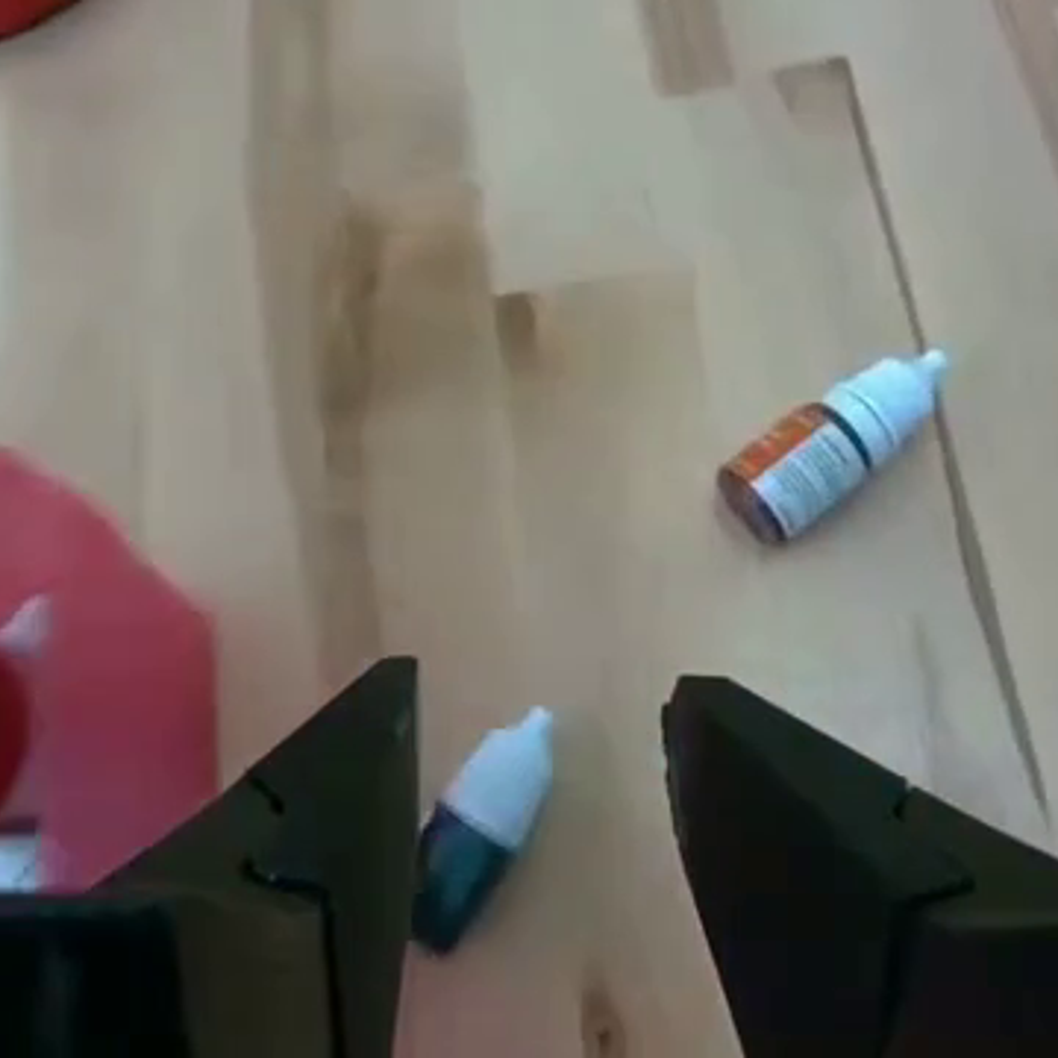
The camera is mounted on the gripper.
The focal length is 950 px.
Is the dark green food coloring bottle at pixel (480, 830)'s width under 2 inches? (Y/N) -> Y
What is the maximum extent of the dark green food coloring bottle at pixel (480, 830)? A rough figure will do. Reply in plain English. -> 2 inches.
teleop here, will the white cap at pixel (880, 404) fit between the pads at 1.1 inches open? (Y/N) -> Y
What is the depth value of the white cap at pixel (880, 404)? A rough figure will do. Reply in plain English. -> Close to 7 inches.
